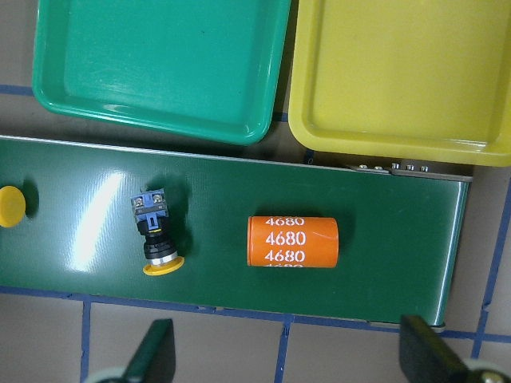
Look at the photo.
Q1. If this photo were printed on thin paper and held up to a light, would the orange cylinder seen at (281, 241) look to the left or right of the yellow cap seen at (13, 205) when seen from the front?
A1. right

Q2. Sliding the orange cylinder seen at (281, 241) toward the yellow cap seen at (13, 205)? Push it right or left, as the camera sees it?
A2. left

